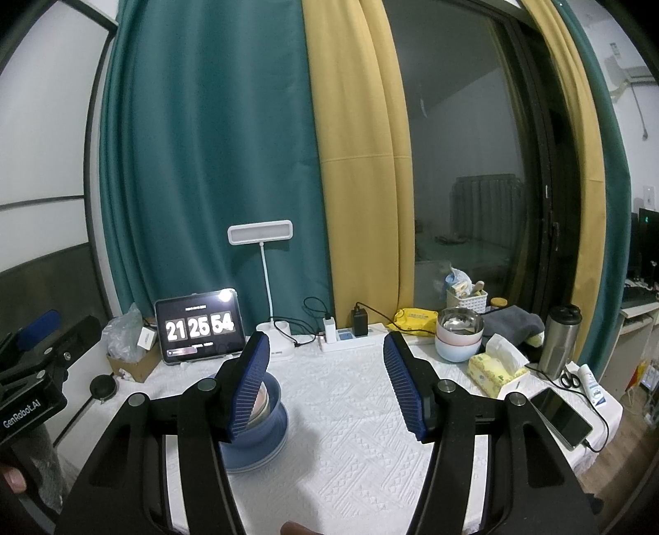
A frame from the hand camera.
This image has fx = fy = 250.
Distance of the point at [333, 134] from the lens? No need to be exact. 22 inches
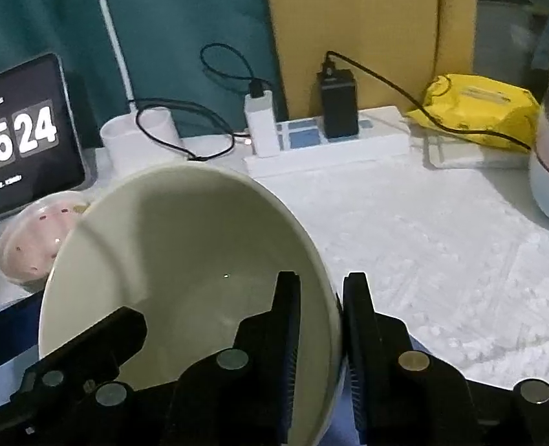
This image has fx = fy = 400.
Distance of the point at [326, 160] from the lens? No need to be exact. 17 inches
